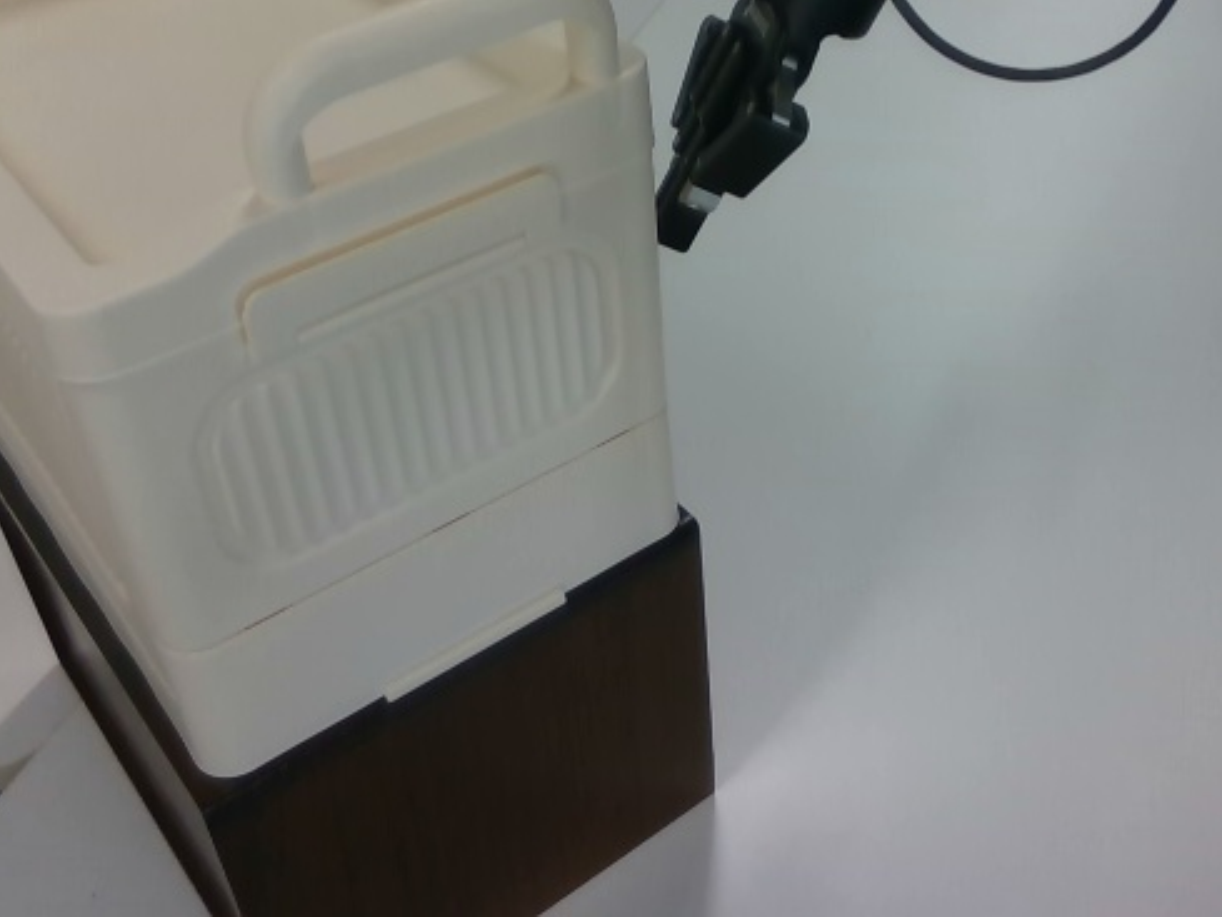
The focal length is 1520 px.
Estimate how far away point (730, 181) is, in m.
0.689
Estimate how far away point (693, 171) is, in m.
0.703
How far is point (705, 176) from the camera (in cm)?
68.5
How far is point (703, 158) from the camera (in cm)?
68.6
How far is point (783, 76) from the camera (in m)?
0.660
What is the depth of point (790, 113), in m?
0.652
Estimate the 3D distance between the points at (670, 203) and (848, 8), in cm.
12.5
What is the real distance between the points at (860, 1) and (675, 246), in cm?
14.7
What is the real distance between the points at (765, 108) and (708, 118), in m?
0.050
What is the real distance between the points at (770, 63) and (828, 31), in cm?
2.9
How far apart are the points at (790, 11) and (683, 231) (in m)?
0.120
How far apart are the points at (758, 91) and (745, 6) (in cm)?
6.0
